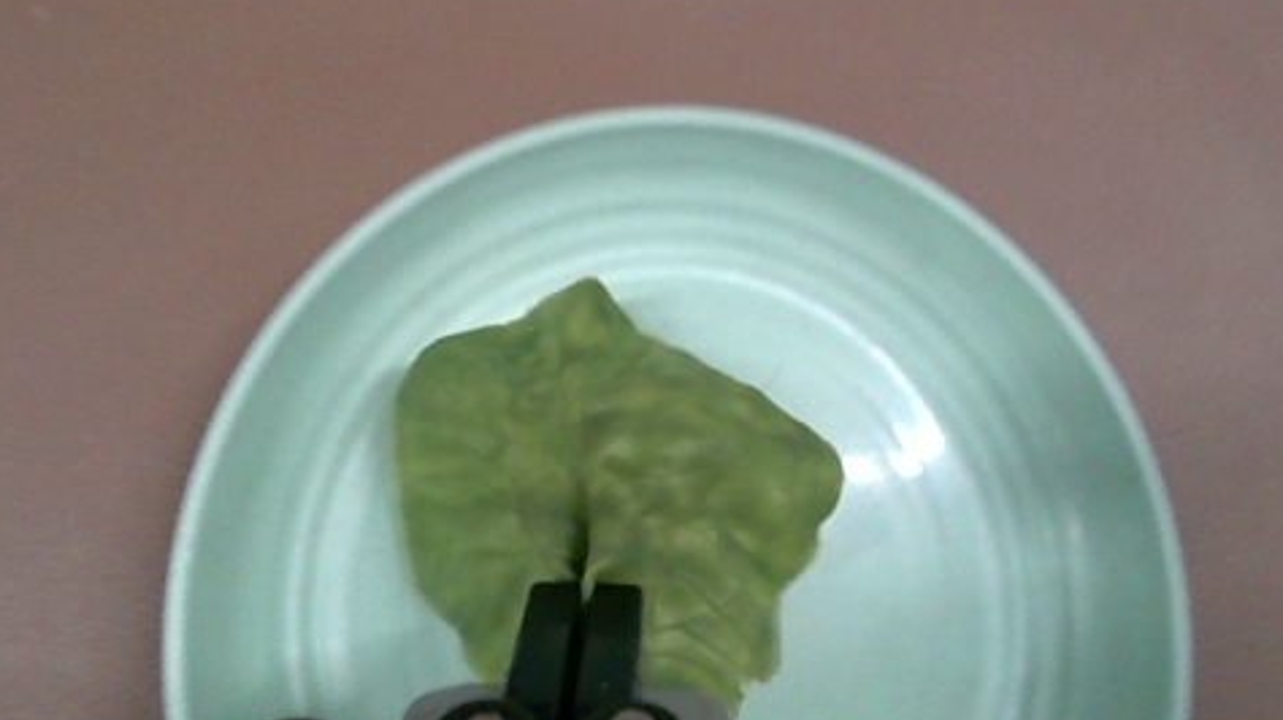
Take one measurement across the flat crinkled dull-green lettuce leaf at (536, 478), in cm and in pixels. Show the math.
True size: about 8.5 cm
Endpoints: (399, 385), (780, 644)
Apparent size = sqrt((780 - 399)^2 + (644 - 385)^2) = 461 px
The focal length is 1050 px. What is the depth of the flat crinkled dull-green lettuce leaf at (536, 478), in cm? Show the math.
Depth = focal length * true size / apparent size = 1050 * 8.5 / 461 = 19.4 cm
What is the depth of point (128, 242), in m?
0.22
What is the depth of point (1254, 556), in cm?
25.1
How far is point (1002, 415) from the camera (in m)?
0.23
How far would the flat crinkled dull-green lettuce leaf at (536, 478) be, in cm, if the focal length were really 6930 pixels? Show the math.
Depth = focal length * true size / apparent size = 6930 * 8.5 / 461 = 127.8 cm
